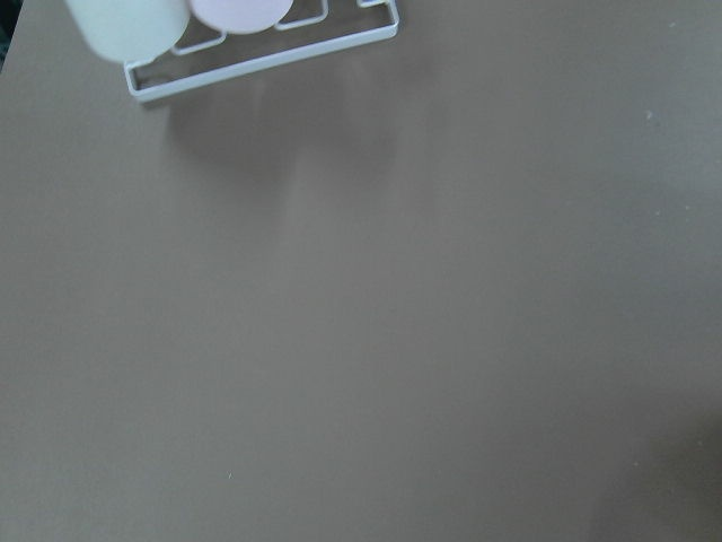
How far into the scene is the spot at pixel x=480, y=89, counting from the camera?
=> Approximately 0.443 meters
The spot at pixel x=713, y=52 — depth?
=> Approximately 0.450 meters
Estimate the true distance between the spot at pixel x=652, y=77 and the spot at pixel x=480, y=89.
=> Approximately 0.149 meters
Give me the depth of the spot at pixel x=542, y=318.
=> Approximately 0.418 meters
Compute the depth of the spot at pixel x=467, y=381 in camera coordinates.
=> Approximately 0.410 meters
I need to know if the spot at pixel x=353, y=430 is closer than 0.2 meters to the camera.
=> No
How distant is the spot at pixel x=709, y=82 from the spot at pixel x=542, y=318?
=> Approximately 0.253 meters
